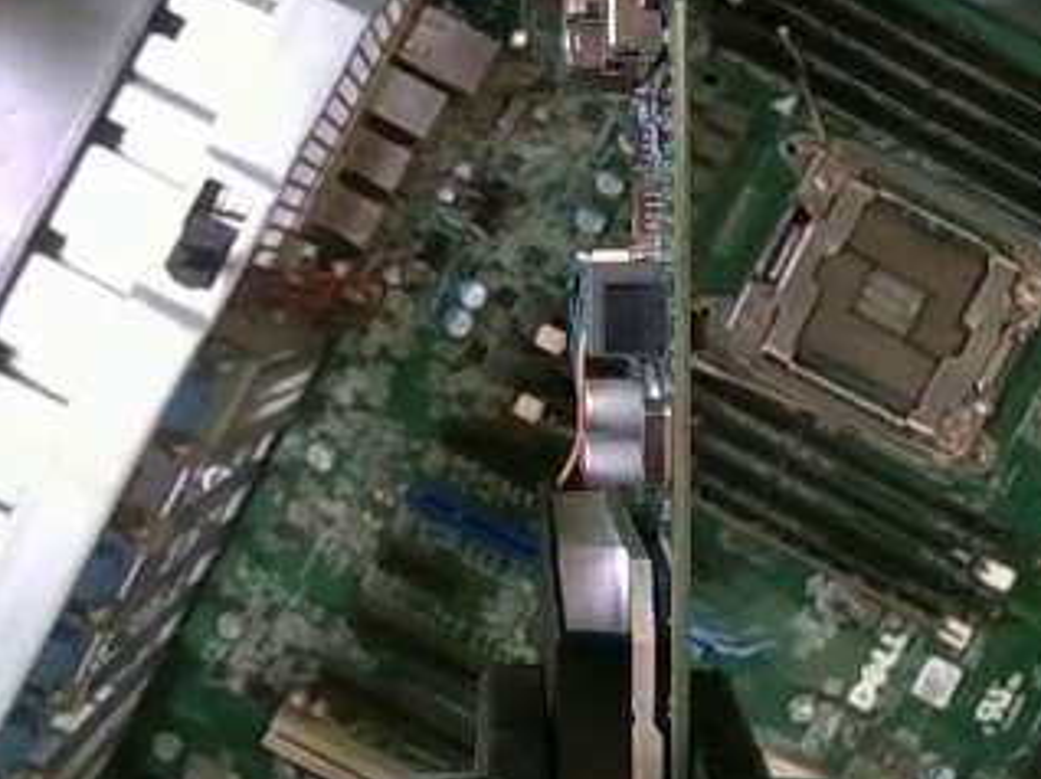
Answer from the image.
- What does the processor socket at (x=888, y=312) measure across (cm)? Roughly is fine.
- approximately 8 cm
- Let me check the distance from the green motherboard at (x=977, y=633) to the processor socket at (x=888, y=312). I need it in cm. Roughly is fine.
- approximately 10 cm
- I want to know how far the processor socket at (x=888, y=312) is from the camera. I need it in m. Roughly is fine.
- approximately 0.39 m
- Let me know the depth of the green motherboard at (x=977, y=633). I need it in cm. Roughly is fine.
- approximately 39 cm
